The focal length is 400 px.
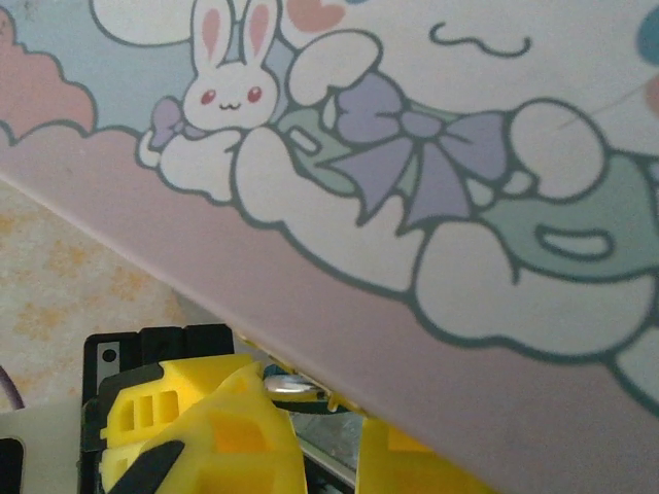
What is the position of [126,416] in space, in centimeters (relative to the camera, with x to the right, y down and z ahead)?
(-7.6, 6.3, 14.5)

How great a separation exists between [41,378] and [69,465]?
53.1cm

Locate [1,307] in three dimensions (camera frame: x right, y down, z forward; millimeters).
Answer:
(-445, 85, 535)

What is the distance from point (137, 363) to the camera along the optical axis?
0.633ft

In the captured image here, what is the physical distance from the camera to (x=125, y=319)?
64.0 centimetres

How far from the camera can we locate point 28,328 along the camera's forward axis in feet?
1.823

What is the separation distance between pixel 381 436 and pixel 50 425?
0.158 m

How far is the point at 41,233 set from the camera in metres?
0.560

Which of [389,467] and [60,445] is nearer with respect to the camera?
[389,467]

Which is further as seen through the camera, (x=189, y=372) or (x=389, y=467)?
(x=189, y=372)

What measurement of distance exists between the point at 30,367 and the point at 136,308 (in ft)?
0.510

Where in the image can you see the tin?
(432, 206)

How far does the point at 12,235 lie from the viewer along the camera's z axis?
53.9 cm

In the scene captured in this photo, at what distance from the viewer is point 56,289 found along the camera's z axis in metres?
0.575

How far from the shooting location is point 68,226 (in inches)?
22.95

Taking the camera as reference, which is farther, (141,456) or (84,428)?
(84,428)

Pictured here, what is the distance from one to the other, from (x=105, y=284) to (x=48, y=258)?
8.4 cm

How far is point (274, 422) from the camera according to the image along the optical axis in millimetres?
71
